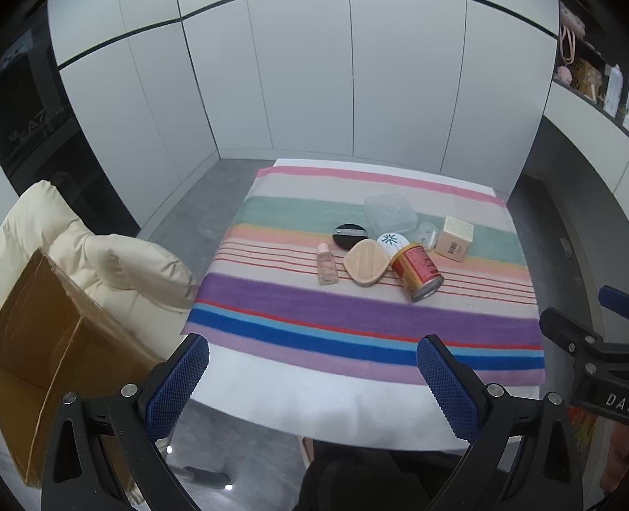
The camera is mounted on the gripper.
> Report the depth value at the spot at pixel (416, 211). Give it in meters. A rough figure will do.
0.44 m
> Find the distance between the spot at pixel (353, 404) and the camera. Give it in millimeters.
256 mm
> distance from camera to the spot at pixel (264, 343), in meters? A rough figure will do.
0.31 m
